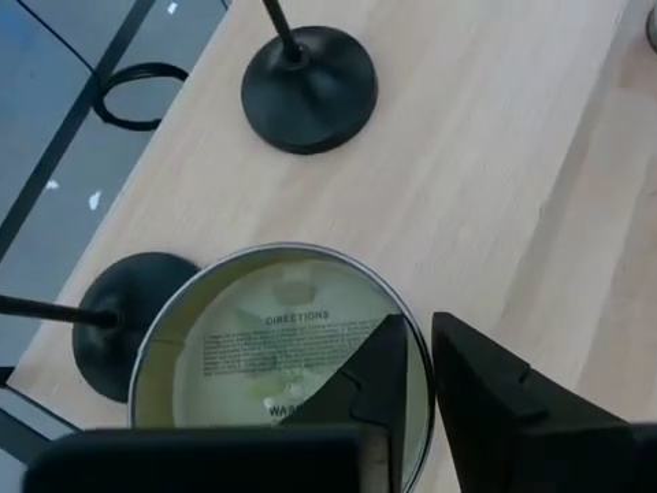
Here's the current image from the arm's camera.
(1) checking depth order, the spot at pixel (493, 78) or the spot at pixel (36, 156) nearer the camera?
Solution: the spot at pixel (493, 78)
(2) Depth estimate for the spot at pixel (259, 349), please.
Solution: 12.3 centimeters
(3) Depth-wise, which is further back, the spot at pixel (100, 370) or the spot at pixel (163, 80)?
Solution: the spot at pixel (163, 80)
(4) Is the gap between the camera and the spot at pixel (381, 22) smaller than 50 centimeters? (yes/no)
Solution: yes
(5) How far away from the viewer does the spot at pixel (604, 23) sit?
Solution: 20.5 centimeters
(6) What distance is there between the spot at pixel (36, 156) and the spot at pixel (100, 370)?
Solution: 163.5 centimeters
